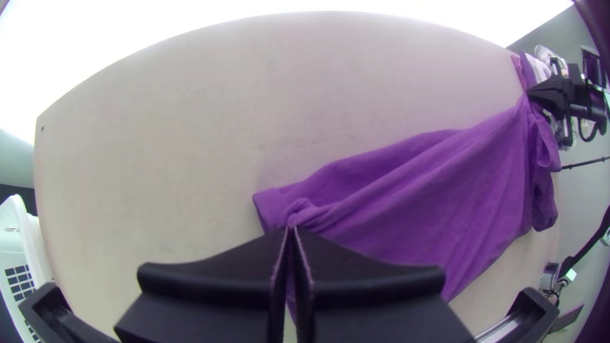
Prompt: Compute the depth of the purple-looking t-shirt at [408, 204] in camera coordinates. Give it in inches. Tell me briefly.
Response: Looks like 6.3 inches.

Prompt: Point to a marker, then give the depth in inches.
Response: I can't see the marker here.

